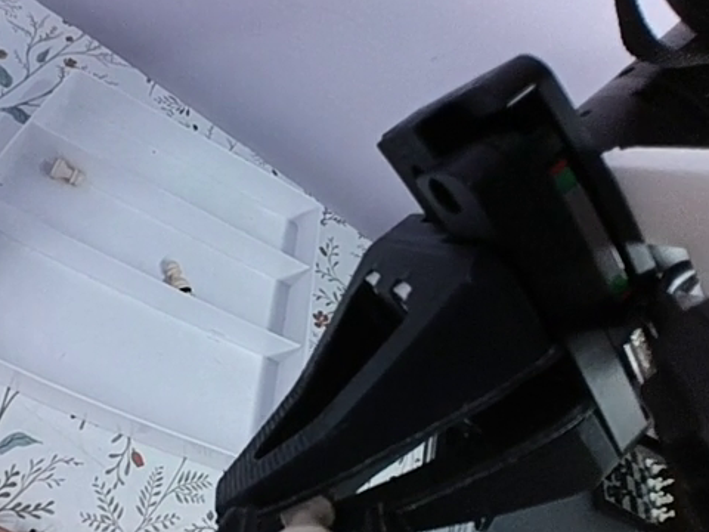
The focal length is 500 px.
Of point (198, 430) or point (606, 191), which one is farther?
point (198, 430)

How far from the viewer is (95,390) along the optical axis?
284 millimetres

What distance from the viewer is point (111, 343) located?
0.31 m

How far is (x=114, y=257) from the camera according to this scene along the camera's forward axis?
0.34m

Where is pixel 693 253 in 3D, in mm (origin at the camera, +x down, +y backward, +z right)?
(-2, -72, 57)

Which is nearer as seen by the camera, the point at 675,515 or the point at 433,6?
the point at 433,6

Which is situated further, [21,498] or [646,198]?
[21,498]

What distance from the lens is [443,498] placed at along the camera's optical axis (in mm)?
91

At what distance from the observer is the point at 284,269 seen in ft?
1.41

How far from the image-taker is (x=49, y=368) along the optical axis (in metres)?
0.27

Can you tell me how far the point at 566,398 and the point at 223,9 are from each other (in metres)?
0.52

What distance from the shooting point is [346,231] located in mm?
551

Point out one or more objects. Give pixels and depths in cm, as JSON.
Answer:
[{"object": "white ridged tray", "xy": [22, 302], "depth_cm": 27.7}]

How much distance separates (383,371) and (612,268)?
46 millimetres

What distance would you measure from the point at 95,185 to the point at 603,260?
37.7 centimetres

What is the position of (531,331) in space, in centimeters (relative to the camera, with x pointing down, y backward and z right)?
(1.1, -8.1, 3.0)

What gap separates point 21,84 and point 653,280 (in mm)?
472

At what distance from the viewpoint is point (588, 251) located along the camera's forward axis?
0.08 meters
